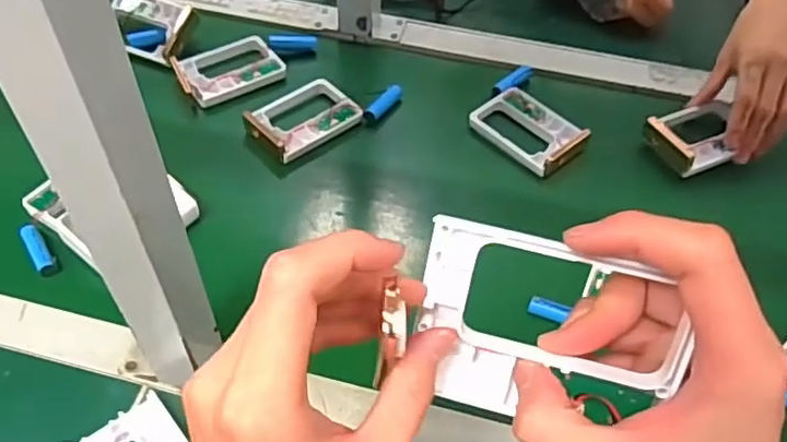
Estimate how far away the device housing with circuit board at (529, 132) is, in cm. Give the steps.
Opposite edges: (484, 102), (571, 159)
Physical size ≈ 9.8 cm
Size in the image = √((571 - 484)² + (159 - 102)²) = 104 px
Focal length ≈ 660 px
Distance = focal length × physical size / size in the image = 660 × 9.8 / 104 = 62.2 cm
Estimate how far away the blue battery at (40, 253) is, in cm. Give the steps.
Opposite edges: (26, 224), (50, 274)
Physical size ≈ 4.5 cm
Size in the image = √((50 - 26)² + (274 - 224)²) = 55 px
Distance = focal length × physical size / size in the image = 660 × 4.5 / 55 = 54.0 cm
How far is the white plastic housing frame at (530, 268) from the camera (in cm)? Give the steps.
Opposite edges: (420, 308), (688, 367)
Physical size ≈ 9.6 cm
Size in the image = √((688 - 420)² + (367 - 308)²) = 274 px
Distance = focal length × physical size / size in the image = 660 × 9.6 / 274 = 23.1 cm
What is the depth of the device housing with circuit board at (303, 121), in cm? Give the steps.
Opposite edges: (258, 139), (346, 95)
Physical size ≈ 9.4 cm
Size in the image = √((346 - 258)² + (139 - 95)²) = 98 px
Distance = focal length × physical size / size in the image = 660 × 9.4 / 98 = 63.3 cm
